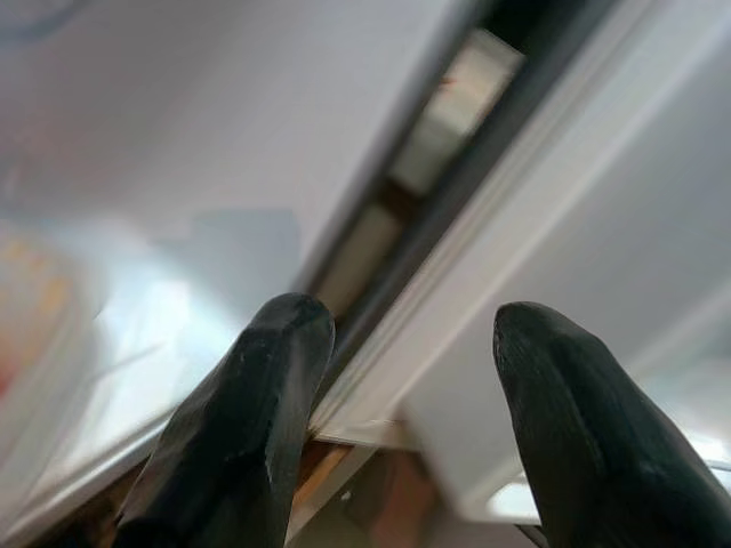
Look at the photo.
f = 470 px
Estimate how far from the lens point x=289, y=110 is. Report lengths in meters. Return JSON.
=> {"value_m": 0.194}
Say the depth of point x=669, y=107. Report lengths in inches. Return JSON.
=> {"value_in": 6.0}
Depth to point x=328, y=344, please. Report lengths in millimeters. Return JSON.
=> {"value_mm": 103}
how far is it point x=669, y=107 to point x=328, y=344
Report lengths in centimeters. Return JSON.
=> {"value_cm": 13.8}
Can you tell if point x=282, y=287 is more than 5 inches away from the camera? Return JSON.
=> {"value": true}
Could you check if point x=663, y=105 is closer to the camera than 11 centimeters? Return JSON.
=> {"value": false}
